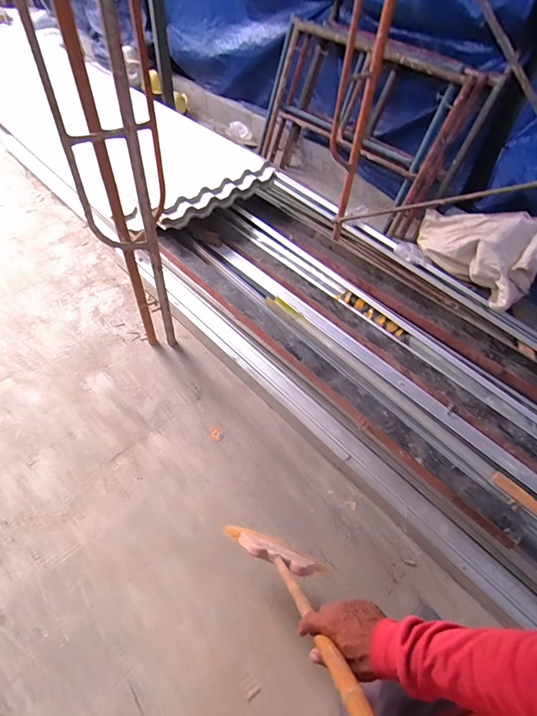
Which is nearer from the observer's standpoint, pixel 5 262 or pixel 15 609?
pixel 15 609

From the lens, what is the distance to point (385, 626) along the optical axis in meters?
0.505

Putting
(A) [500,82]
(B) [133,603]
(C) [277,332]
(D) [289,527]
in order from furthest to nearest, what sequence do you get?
(A) [500,82] → (C) [277,332] → (D) [289,527] → (B) [133,603]

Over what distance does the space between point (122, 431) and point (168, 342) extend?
1.501 feet

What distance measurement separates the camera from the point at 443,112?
2038mm

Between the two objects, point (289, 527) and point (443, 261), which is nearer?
point (289, 527)

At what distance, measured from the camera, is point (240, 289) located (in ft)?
6.047

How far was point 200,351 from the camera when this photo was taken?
68.75 inches

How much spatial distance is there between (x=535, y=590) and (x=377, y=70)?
77.49 inches

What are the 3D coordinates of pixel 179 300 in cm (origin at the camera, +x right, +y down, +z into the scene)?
(-43.3, -27.9, 185.1)

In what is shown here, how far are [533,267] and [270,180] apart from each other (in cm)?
147.6

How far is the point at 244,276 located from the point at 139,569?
1330 millimetres

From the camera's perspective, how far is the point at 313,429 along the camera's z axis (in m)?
1.476

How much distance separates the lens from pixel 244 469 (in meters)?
1.442

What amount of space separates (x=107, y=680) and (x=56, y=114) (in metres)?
1.510

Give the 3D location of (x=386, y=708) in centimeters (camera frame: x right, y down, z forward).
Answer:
(17.3, 51.6, 55.8)

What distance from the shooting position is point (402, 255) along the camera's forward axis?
7.040 ft

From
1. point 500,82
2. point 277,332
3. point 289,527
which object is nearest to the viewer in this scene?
point 289,527

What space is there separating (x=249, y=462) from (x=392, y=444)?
1.752ft

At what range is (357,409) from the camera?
1.366m

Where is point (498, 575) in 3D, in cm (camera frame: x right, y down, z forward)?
(72.6, 68.6, 119.9)

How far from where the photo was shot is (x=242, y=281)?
74.36 inches
